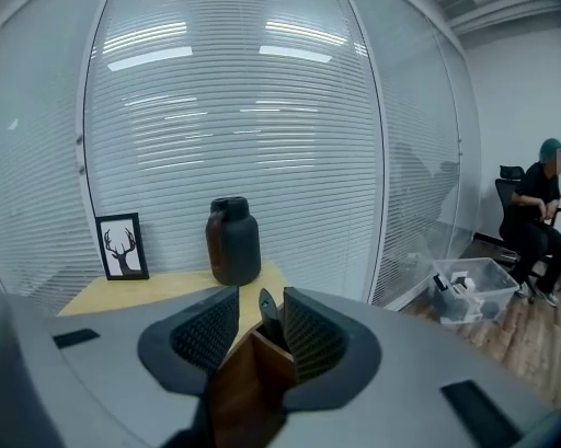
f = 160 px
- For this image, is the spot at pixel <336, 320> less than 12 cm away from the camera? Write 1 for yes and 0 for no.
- 1
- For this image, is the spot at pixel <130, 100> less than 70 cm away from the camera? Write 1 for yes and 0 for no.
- 1
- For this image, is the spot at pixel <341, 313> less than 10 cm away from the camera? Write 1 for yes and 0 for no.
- 1
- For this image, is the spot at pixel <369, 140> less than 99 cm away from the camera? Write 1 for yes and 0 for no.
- 1
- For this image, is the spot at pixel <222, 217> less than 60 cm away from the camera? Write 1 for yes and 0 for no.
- 1
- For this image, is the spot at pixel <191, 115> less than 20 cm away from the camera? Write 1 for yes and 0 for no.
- 0
